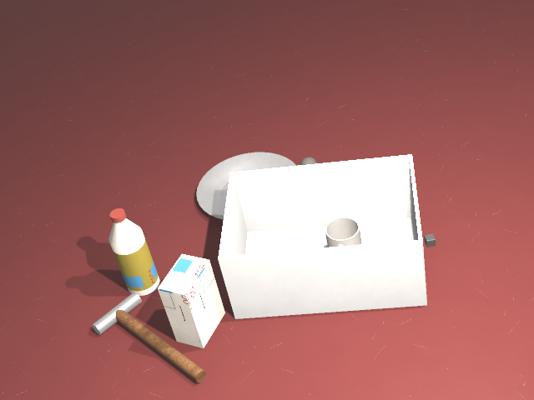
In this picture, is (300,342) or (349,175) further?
(349,175)

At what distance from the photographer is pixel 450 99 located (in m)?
2.139

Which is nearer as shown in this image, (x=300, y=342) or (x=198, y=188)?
(x=300, y=342)

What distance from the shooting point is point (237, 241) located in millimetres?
1755

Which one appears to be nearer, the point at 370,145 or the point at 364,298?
the point at 364,298

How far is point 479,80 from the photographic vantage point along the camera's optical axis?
2.181 m

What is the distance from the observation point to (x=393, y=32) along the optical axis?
7.992 ft

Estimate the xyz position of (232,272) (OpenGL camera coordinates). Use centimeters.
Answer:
(-6.6, -13.7, -160.7)

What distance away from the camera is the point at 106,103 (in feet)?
7.885

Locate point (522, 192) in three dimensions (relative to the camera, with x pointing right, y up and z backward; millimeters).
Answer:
(554, 15, -1833)

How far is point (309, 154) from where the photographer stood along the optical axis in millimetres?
2064

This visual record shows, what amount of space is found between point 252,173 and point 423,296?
0.436 m

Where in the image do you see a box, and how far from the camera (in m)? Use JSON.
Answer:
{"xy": [192, 300], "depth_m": 1.578}

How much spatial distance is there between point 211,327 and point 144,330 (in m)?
0.134

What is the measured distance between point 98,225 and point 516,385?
1.016m

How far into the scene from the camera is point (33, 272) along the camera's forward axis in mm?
1905

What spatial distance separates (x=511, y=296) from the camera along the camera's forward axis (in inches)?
63.78

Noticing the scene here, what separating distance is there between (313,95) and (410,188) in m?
0.573
